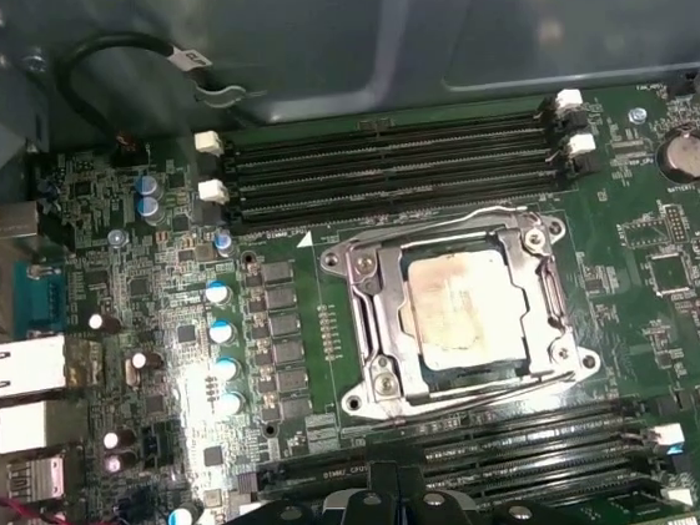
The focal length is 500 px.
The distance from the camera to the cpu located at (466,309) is 19.0 cm.
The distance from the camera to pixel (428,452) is 18.3 cm.
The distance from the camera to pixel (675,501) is 16.5 cm.
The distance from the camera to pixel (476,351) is 18.7 cm.
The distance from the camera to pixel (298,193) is 20.5 cm.
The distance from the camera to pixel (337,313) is 19.6 cm.
